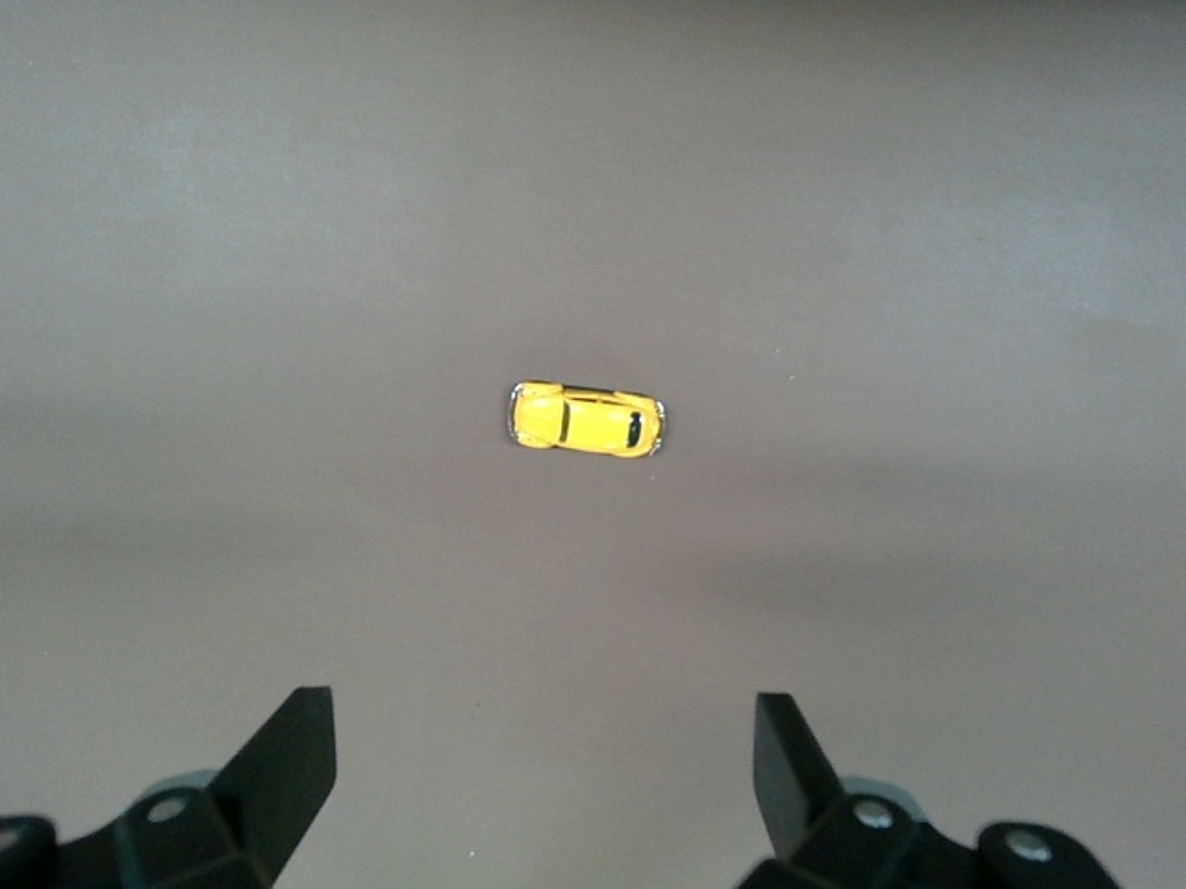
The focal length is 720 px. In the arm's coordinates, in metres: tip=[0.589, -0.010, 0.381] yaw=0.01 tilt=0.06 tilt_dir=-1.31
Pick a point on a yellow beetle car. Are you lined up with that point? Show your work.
Yellow beetle car: pixel (553, 415)
Where the gripper would land: (570, 445)
Offset right in the picture ≈ -0.012 m
Offset up in the picture ≈ 0.021 m
Picture right, in the arm's axes = (cos(yaw), sin(yaw)) = (cos(0.01), sin(0.01)) = (1.000, 0.010)
Picture up, in the arm's axes = (-sin(yaw), cos(yaw)) = (-0.010, 1.000)
Move = offset right × picture right + offset up × picture up = -0.012 × (1.000, 0.010) + 0.021 × (-0.010, 1.000) = (-0.012, 0.021) m
New position = tip + move = (0.589, -0.010) + (-0.012, 0.021) = (0.577, 0.011) m
Length of the move = √((-0.012)² + 0.021²) = 0.024 m
Lined up (within 0.02 m)? 0.024 ≥ 0.02, so no
